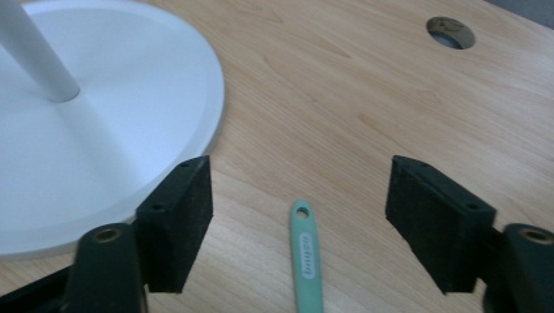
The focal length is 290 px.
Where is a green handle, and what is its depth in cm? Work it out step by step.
Pixel: (307, 257)
Opposite edges: (292, 258), (319, 255)
Size in the image = √((319 - 292)² + (258 - 255)²) = 27 px
Actual size ≈ 1.5 cm
Depth = focal length · actual size / size in the image = 290 · 1.5 / 27 = 16.1 cm
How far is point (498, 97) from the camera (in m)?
0.24
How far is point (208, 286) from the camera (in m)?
0.15
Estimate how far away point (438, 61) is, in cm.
25.5
